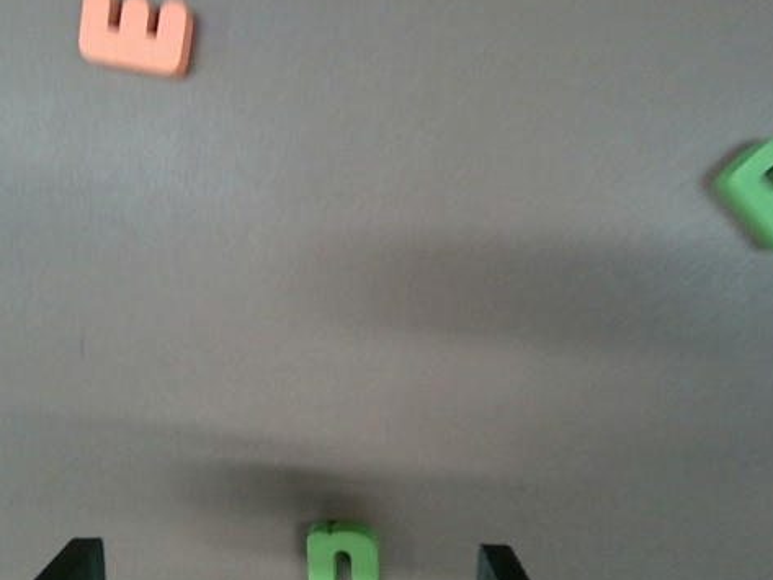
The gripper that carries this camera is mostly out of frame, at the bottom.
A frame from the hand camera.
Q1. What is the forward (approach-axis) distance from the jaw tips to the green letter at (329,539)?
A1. Roughly 1.9 inches.

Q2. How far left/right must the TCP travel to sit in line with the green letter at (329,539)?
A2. 0.4 inches right.

